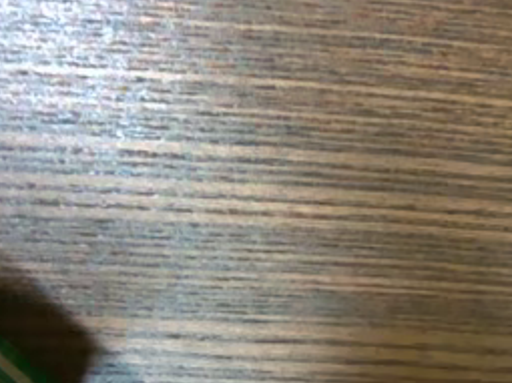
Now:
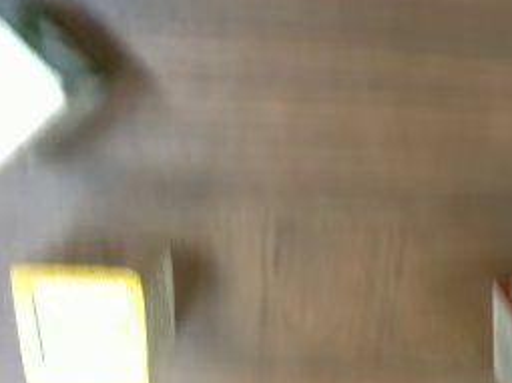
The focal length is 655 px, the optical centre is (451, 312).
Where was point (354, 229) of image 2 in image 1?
out of view
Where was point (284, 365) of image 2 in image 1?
out of view
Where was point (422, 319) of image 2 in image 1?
out of view
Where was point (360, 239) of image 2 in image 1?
out of view
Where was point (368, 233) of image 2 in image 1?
out of view
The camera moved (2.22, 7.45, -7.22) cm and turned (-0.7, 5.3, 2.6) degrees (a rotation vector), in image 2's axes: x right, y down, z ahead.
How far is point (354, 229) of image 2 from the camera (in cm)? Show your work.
Match in image 1: out of view, so can't triangulate
Depth ≈ 19.1 cm
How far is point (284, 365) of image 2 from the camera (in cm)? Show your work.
Match in image 1: out of view, so can't triangulate
Depth ≈ 20.4 cm
